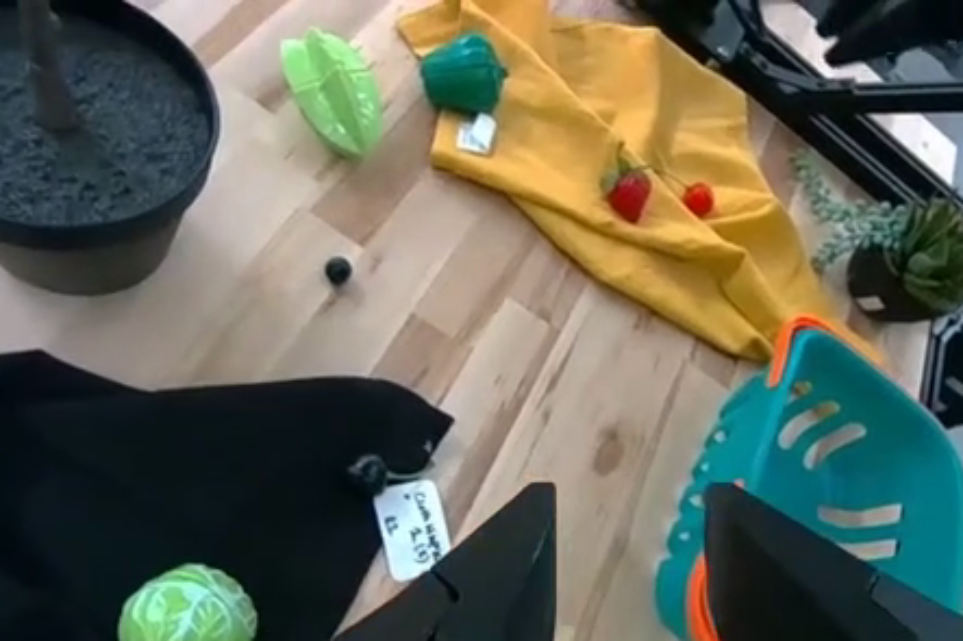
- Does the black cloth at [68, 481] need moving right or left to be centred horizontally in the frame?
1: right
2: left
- 1
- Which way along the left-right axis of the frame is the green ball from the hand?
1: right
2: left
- 2
